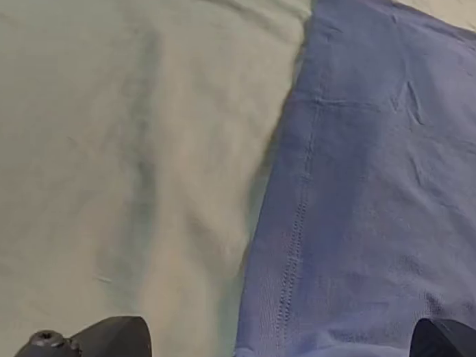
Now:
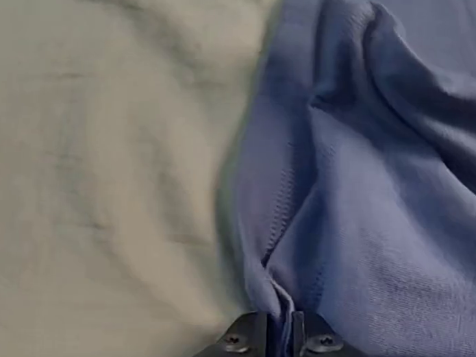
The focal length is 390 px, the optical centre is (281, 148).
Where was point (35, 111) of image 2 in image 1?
[199, 31]
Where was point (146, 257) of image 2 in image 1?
[273, 75]
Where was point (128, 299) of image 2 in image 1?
[269, 83]
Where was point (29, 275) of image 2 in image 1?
[218, 74]
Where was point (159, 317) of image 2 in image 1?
[283, 89]
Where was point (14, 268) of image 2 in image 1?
[208, 72]
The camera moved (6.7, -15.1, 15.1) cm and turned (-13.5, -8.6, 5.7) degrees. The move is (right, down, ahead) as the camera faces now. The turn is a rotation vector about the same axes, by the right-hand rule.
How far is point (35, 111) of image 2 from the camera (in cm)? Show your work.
Match in image 1: (199, 31)
Lens distortion: too large to triangulate
Depth by eye ≈ 14.3 cm
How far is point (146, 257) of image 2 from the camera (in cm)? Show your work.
Match in image 1: (273, 75)
Lens distortion: too large to triangulate
Depth by eye ≈ 10.9 cm
